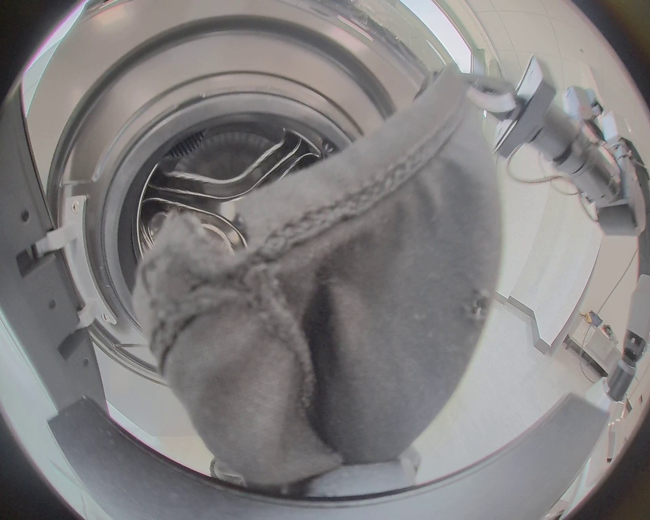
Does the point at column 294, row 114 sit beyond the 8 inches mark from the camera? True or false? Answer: False.
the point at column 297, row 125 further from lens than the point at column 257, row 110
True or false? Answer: True.
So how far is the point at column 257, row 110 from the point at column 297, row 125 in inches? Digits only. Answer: 1.5
